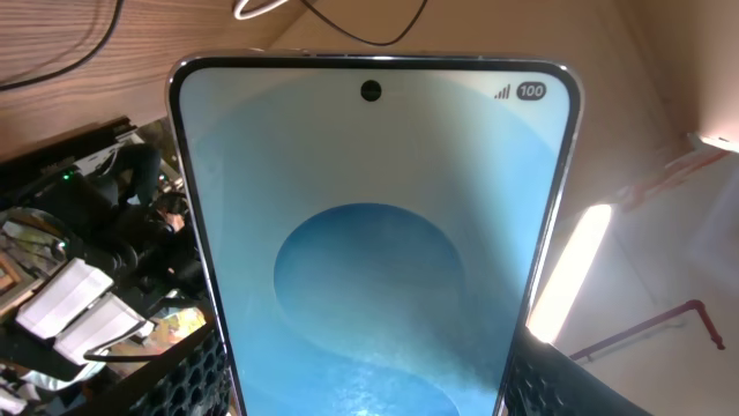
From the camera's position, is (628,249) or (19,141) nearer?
(19,141)

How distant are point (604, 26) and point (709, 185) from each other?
2.50 meters

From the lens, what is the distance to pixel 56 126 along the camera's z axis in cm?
38.7

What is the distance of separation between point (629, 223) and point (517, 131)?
299.1 centimetres

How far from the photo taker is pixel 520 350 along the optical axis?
85mm

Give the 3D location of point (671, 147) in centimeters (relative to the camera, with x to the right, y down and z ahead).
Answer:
(70.6, -14.7, 86.7)

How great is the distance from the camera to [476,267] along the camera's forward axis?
7.8 cm

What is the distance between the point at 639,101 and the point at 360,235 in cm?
98.7

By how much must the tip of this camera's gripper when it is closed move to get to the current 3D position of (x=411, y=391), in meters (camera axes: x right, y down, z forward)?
(0.012, 0.013, 0.000)

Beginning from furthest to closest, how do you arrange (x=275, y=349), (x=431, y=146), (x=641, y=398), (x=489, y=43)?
(x=641, y=398) > (x=489, y=43) > (x=275, y=349) > (x=431, y=146)

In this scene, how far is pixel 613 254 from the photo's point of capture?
2456 millimetres

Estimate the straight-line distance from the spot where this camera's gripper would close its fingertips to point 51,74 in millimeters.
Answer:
359

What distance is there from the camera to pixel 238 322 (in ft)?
0.28

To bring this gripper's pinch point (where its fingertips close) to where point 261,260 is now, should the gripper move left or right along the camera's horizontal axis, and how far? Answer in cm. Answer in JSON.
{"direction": "left", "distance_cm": 2.2}

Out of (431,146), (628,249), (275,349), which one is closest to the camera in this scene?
(431,146)

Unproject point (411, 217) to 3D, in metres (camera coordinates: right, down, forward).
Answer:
(0.008, 0.002, 0.074)

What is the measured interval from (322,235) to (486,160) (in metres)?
0.04

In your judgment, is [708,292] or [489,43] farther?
[708,292]

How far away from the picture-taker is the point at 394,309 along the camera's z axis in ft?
0.28

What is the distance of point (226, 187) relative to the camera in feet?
0.24

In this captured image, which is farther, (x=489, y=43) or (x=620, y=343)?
(x=620, y=343)

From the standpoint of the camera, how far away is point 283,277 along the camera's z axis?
0.08 metres

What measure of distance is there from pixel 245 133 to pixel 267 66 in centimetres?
1.2

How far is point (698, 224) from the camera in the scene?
2410 mm

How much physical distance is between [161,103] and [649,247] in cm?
286.7

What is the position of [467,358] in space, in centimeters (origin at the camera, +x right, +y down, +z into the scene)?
(2.3, 3.6, 9.0)

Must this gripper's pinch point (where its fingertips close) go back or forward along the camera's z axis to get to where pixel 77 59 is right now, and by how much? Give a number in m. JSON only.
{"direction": "forward", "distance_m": 0.215}
